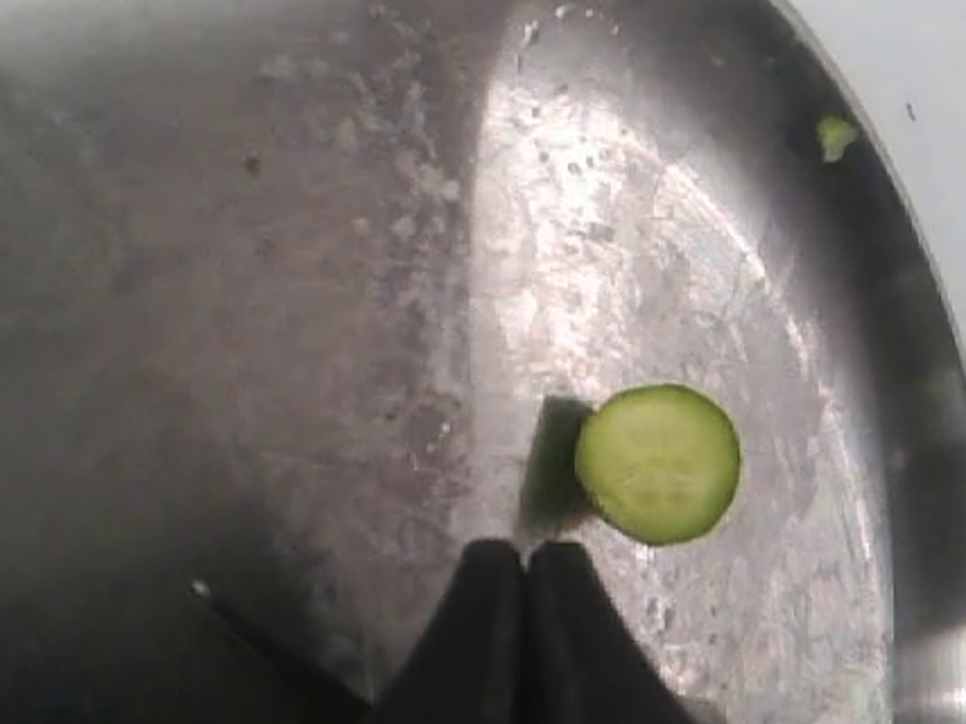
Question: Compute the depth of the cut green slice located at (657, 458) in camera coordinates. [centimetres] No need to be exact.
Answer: The depth is 15 centimetres.

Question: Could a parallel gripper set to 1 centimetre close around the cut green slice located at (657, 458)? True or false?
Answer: False.

